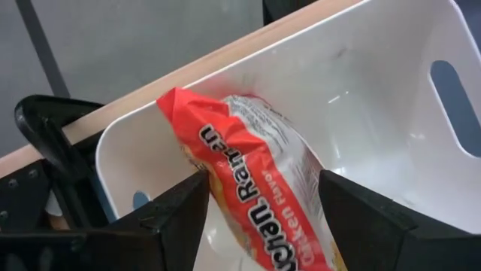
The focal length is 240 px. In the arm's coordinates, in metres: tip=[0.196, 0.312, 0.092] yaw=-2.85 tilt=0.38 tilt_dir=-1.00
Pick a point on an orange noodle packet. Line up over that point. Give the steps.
Orange noodle packet: pixel (258, 187)
Going straight down, the gripper lands at: (265, 180)
Offset right in the image ≈ -0.002 m
Offset up in the image ≈ -0.001 m
Image right, in the arm's axes = (cos(yaw), sin(yaw)) = (cos(-2.85), sin(-2.85)) = (-0.958, -0.287)
Image up, in the arm's axes = (-sin(yaw), cos(yaw)) = (0.287, -0.958)
Move = offset right · image right + offset up · image up = -0.002 · (-0.958, -0.287) + (-0.001) · (0.287, -0.958) = (0.002, 0.002) m
Goal = tip + move = (0.196, 0.312) + (0.002, 0.002) = (0.198, 0.314) m
Length of the move = √(0.002² + 0.002²) = 0.003 m
Lined up to begin with (within 0.02 m)? 0.003 < 0.02, so yes
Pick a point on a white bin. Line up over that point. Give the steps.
White bin: pixel (391, 89)
Going straight down, the gripper lands at: (265, 180)
Offset right in the image ≈ 0.094 m
Offset up in the image ≈ 0.056 m
Image right, in the arm's axes = (cos(yaw), sin(yaw)) = (cos(-2.85), sin(-2.85)) = (-0.958, -0.287)
Image up, in the arm's axes = (-sin(yaw), cos(yaw)) = (0.287, -0.958)
Move = offset right · image right + offset up · image up = 0.094 · (-0.958, -0.287) + 0.056 · (0.287, -0.958) = (-0.074, -0.081) m
Goal = tip + move = (0.196, 0.312) + (-0.074, -0.081) = (0.122, 0.231) m
Length of the move = √((-0.074)² + (-0.081)²) = 0.110 m
Lined up to begin with (within 0.02 m)? 0.110 ≥ 0.02, so no
